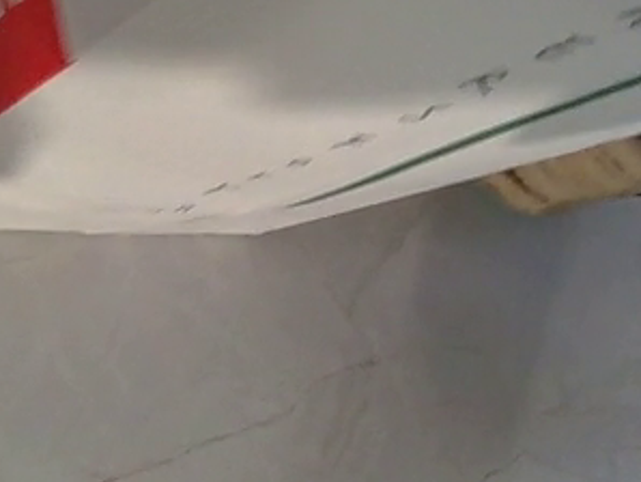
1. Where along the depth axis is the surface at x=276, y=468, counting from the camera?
22.3 centimeters
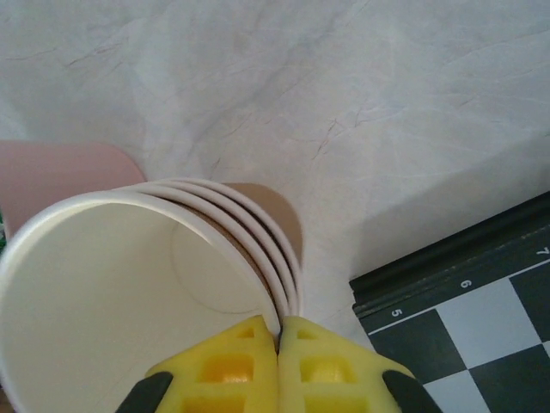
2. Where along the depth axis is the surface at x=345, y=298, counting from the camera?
23.5 centimeters
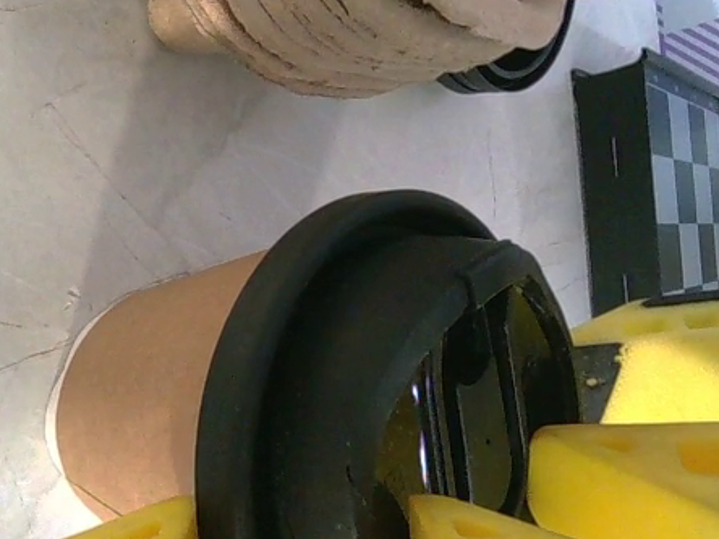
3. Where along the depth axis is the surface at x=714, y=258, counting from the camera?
46.1 centimeters
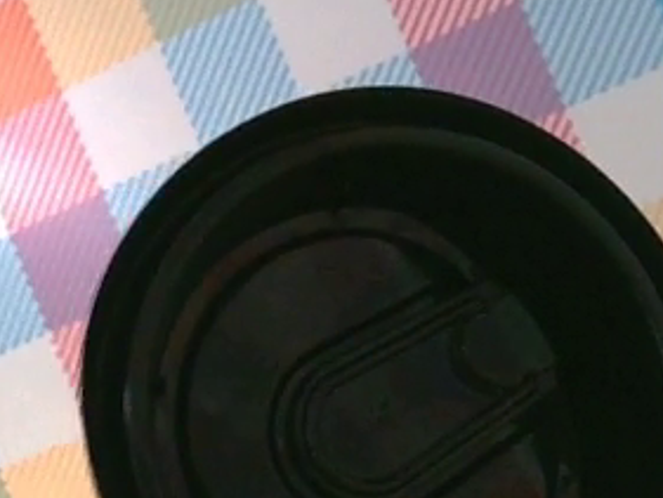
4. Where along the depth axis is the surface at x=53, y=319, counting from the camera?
74.3 centimeters
